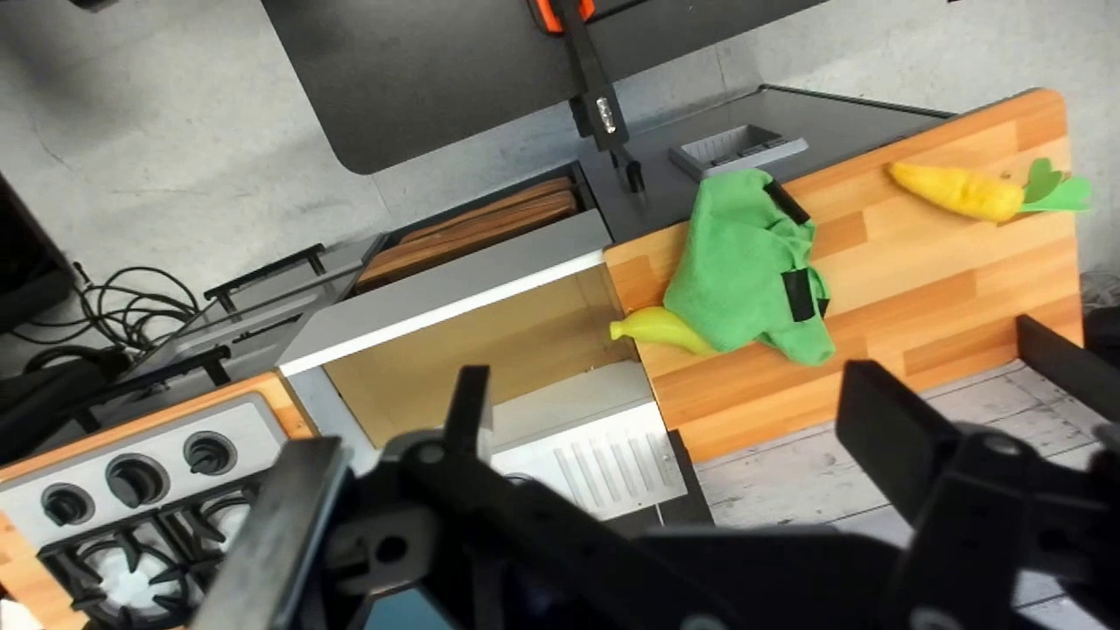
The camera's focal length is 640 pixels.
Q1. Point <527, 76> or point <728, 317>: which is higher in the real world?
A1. It's point <527, 76>.

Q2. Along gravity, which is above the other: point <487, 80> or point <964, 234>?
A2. It's point <487, 80>.

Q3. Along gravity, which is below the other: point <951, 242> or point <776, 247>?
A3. Point <951, 242> is lower.

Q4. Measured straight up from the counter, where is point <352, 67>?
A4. It's 13.5 centimetres up.

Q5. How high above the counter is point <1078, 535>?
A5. Its height is 44.3 centimetres.

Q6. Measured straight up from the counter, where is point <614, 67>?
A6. Its height is 12.3 centimetres.

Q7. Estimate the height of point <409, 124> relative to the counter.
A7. It's 13.1 centimetres up.

